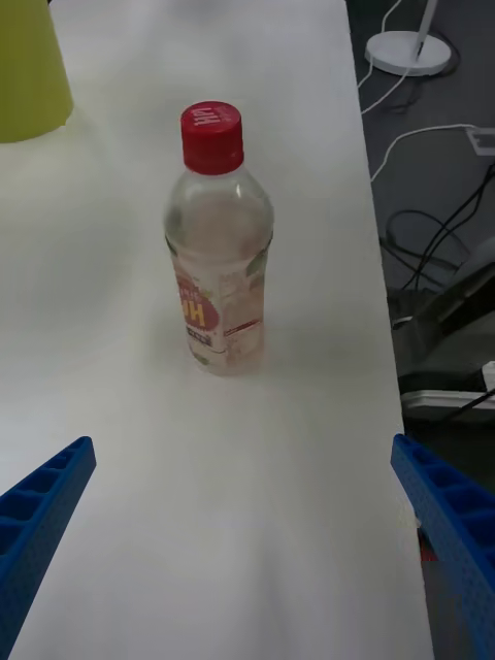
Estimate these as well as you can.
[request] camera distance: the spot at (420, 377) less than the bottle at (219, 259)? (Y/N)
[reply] N
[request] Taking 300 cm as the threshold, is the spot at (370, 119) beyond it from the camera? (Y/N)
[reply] N
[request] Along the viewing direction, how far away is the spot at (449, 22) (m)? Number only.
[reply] 2.508
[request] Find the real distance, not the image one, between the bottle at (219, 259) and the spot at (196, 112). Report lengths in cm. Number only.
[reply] 7.5
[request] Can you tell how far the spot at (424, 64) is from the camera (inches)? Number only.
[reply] 83.3
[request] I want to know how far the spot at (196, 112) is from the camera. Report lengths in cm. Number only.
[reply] 19.6
